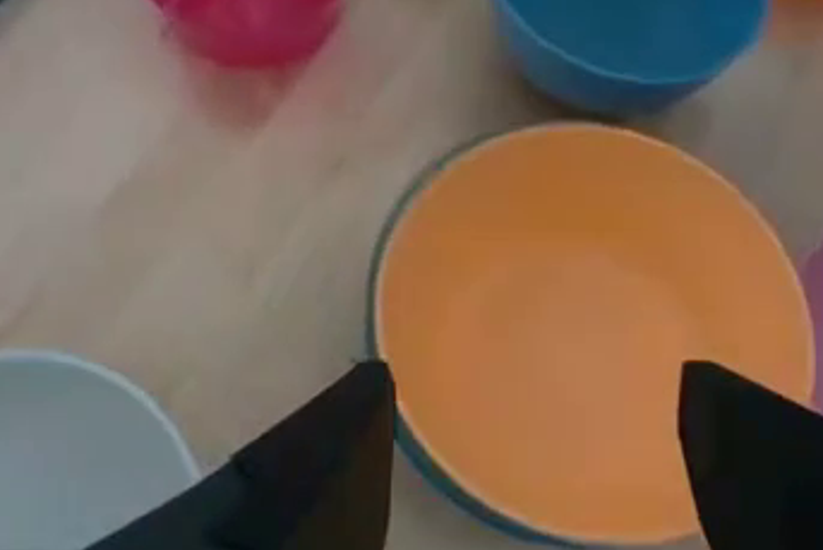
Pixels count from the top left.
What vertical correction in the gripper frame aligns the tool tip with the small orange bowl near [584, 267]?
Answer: down: 72 millimetres
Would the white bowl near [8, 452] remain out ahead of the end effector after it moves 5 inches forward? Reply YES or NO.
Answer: YES
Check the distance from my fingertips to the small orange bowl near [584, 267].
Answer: around 264 millimetres
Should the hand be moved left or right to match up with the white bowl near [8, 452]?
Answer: left
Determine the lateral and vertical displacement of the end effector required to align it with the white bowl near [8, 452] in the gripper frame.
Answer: left: 201 millimetres and down: 123 millimetres
